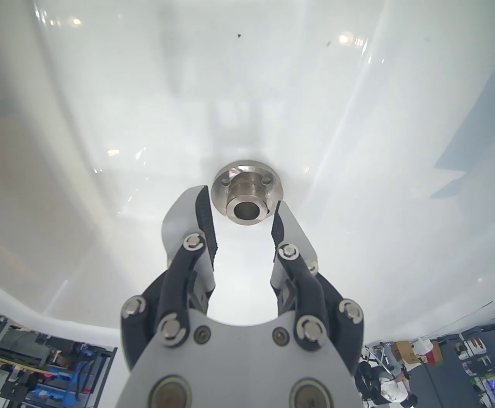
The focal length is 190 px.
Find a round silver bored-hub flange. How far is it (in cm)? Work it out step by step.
Pixel: (246, 189)
Edges: (230, 218), (263, 163)
Size in pixels = sqrt((263 - 230)^2 + (218 - 163)^2) = 64 px
True size: about 4.5 cm
Distance from the camera = focal length * true size / size in pixels = 190 * 4.5 / 64 = 13.4 cm
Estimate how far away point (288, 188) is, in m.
0.148
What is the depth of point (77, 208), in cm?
15.3
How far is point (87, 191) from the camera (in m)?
0.148
